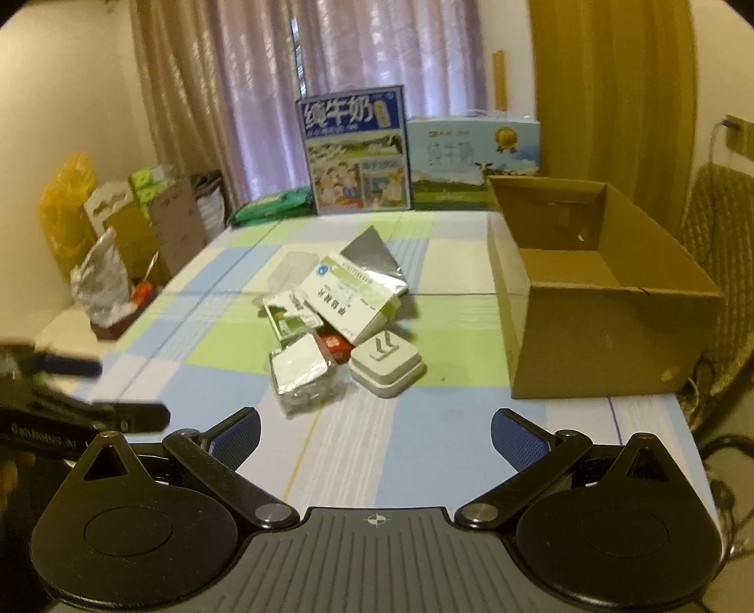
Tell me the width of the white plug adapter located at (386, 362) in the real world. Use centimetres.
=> 6.6
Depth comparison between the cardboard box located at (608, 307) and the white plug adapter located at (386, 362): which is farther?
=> white plug adapter
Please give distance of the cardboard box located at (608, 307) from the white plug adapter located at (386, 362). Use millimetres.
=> 218
